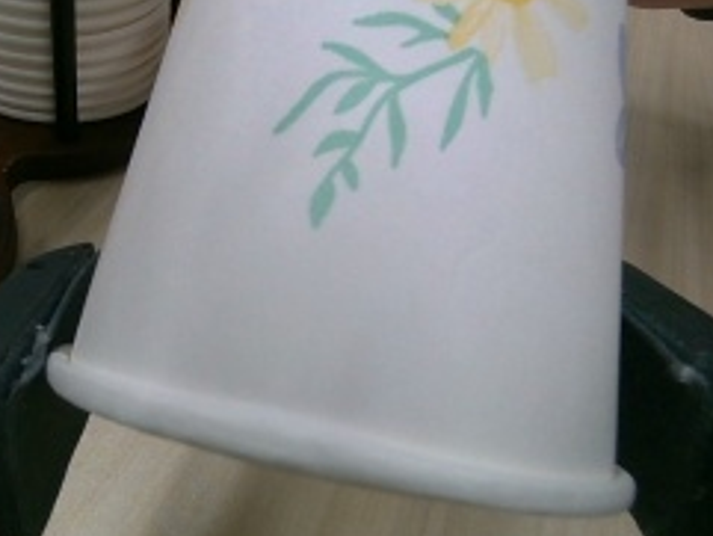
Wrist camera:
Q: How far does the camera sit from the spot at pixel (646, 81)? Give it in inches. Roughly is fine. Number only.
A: 13
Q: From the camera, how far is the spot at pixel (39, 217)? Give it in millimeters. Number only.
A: 177
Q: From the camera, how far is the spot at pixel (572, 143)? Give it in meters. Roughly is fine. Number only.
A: 0.06
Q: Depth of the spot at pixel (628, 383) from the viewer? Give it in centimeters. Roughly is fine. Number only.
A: 7
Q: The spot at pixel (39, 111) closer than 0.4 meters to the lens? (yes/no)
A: Yes
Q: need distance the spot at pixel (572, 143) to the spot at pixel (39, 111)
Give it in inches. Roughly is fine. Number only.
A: 7
